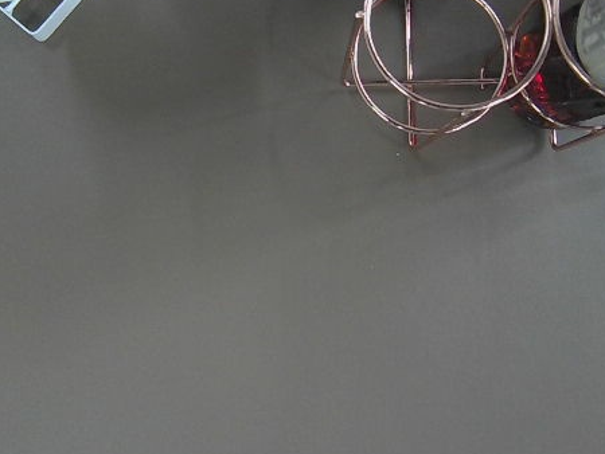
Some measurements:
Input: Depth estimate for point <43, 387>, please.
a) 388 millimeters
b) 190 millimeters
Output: a
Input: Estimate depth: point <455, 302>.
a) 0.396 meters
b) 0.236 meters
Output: a
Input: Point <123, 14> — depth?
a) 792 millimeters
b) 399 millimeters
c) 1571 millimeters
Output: b
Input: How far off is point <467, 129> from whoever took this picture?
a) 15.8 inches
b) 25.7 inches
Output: a
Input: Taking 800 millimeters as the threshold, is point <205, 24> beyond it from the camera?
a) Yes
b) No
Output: b
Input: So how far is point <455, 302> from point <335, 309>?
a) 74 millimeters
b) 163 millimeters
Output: a
